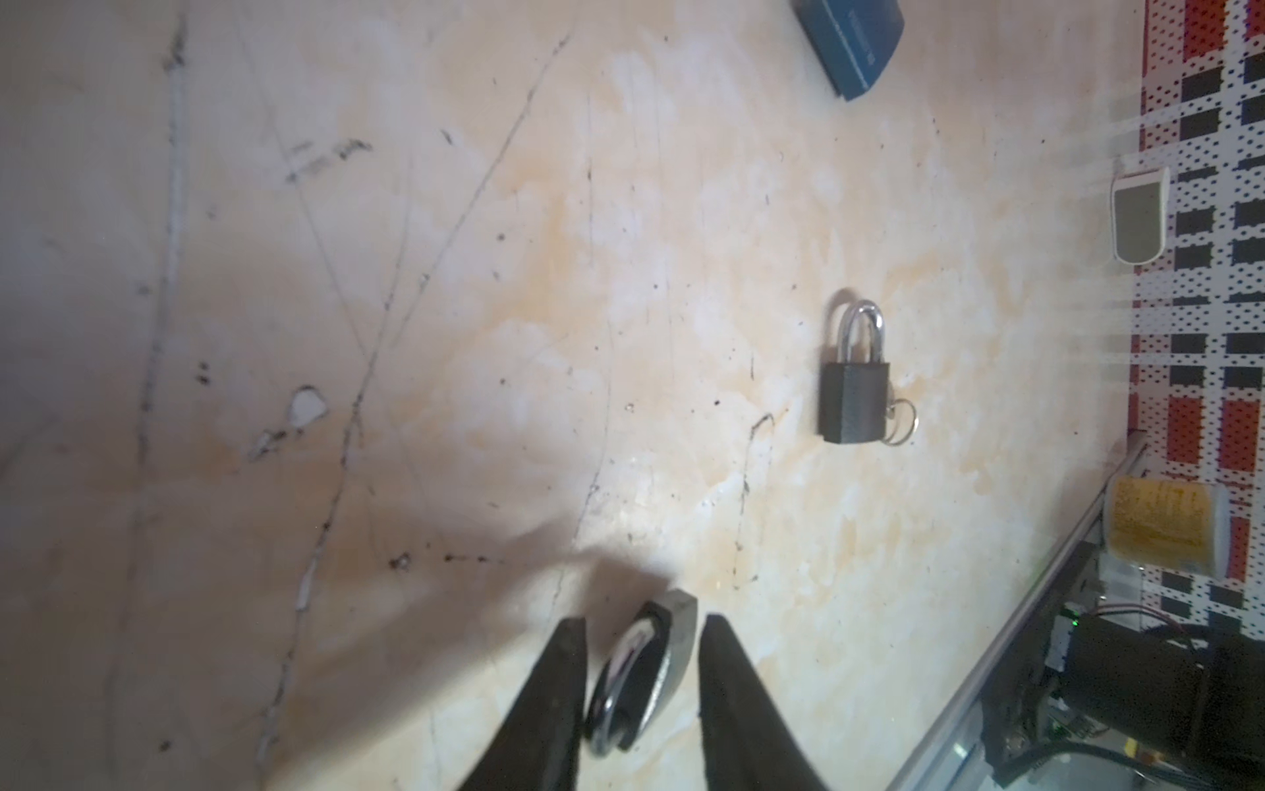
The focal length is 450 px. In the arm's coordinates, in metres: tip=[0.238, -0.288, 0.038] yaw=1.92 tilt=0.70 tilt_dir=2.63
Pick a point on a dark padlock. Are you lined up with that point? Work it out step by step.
Dark padlock: pixel (854, 405)
Going straight down, the gripper lands at: (575, 590)
Error right in the image ≈ 0.106 m
Error up in the image ≈ 0.043 m
Image right, in the arm's axes = (cos(yaw), sin(yaw)) = (cos(1.92), sin(1.92)) = (-0.342, 0.940)
Image up, in the arm's axes = (-sin(yaw), cos(yaw)) = (-0.940, -0.342)
Move = error right × image right + error up × image up = 0.106 × (-0.342, 0.940) + 0.043 × (-0.940, -0.342) = (-0.077, 0.085) m
Goal = tip + move = (0.238, -0.288) + (-0.077, 0.085) = (0.161, -0.203) m
Length of the move = √((-0.077)² + 0.085²) = 0.115 m
Lined up (within 0.02 m)? 0.115 ≥ 0.02, so no
